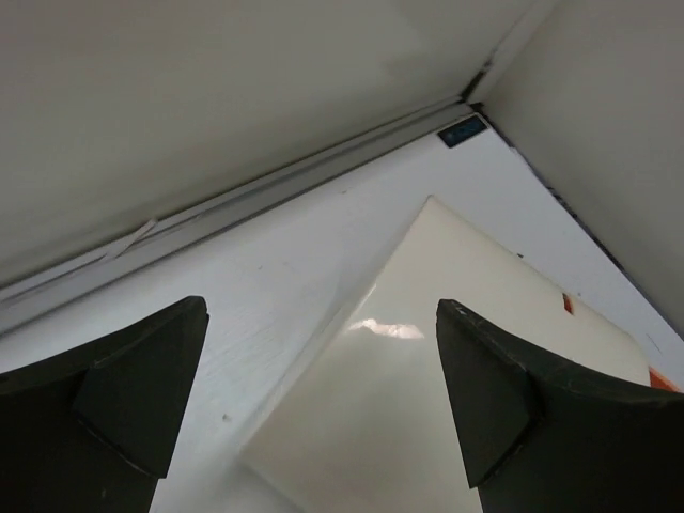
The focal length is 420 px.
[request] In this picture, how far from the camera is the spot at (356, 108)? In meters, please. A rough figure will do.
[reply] Approx. 0.54m
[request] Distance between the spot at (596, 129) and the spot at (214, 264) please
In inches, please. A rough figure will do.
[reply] Approx. 24in
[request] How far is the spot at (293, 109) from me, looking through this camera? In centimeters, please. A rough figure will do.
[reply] Approx. 45cm
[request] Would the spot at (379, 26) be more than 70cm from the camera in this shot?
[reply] No
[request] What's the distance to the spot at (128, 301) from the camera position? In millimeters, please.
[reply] Approx. 413mm
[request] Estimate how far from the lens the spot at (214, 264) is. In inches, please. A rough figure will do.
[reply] Approx. 18in
